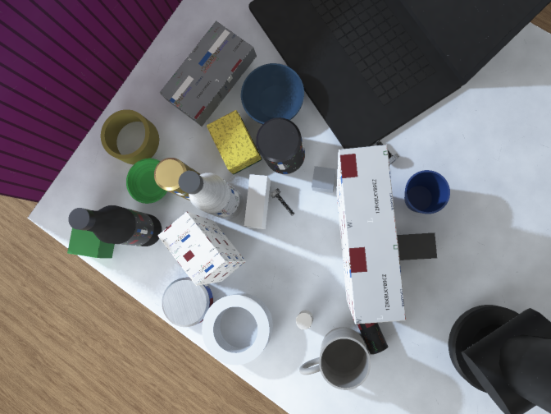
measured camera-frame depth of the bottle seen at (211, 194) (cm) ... 69
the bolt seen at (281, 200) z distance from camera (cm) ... 83
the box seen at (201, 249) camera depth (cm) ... 69
